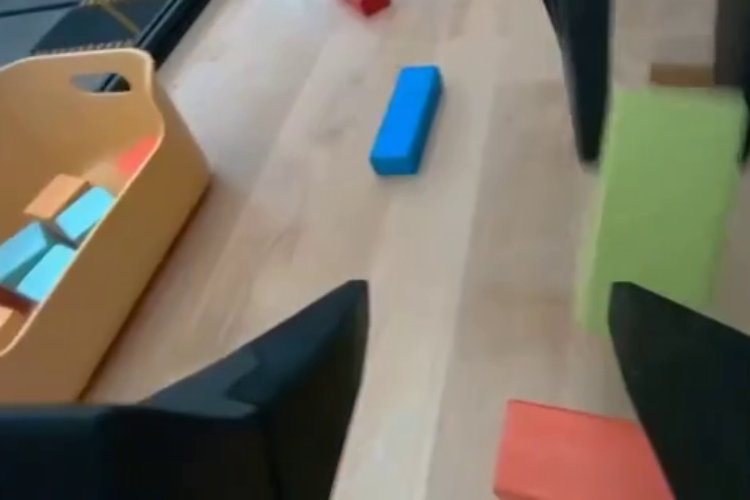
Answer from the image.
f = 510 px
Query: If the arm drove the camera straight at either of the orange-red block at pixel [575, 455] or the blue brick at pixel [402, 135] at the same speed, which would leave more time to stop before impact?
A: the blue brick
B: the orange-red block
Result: A
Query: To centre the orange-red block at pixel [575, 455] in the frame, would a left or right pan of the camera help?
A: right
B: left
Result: A
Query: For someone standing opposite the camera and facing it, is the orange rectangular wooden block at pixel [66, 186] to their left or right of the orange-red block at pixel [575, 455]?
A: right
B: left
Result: A
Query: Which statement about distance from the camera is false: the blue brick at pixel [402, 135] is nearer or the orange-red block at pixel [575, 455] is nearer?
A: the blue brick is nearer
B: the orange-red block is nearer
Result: A
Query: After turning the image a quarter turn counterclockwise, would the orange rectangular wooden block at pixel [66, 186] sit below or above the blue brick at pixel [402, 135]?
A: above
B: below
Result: B
